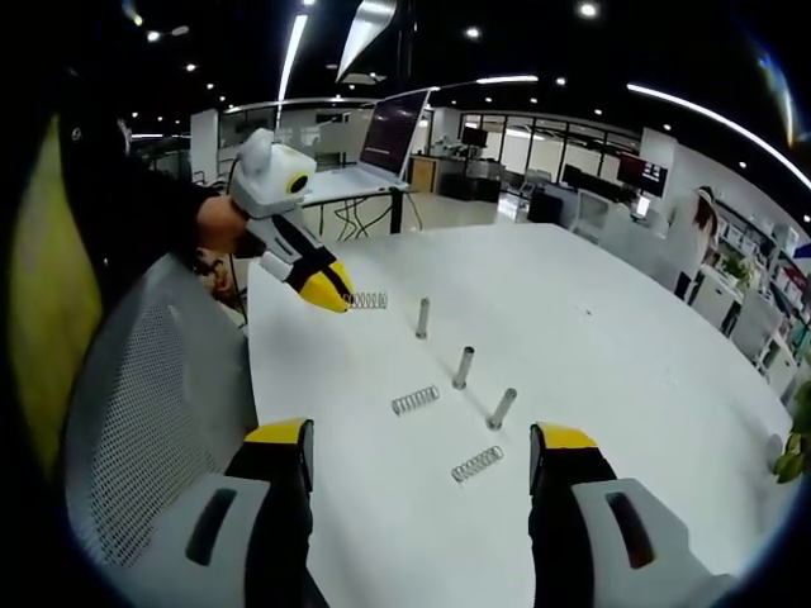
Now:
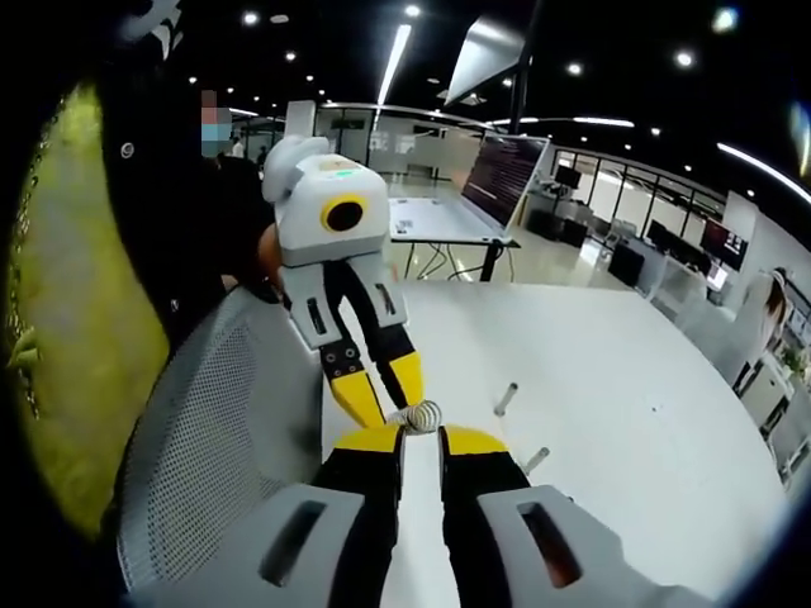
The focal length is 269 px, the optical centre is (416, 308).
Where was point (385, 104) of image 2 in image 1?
[286, 99]
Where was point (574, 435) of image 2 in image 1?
[508, 343]
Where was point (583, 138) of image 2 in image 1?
[487, 99]
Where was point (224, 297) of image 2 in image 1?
[147, 270]
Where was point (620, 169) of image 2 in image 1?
[528, 122]
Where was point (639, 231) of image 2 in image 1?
[554, 177]
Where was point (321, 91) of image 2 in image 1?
[221, 98]
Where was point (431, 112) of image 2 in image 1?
[332, 98]
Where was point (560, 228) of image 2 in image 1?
[474, 188]
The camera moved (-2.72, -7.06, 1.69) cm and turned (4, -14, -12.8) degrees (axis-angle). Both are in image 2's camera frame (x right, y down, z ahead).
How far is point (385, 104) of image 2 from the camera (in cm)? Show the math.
Same point in image 1: (286, 99)
Lens distortion: too large to triangulate
Estimated depth ≈ 468.9 cm
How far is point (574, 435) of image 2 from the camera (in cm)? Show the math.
Same point in image 1: (508, 343)
Lens distortion: too large to triangulate
Estimated depth ≈ 31.3 cm
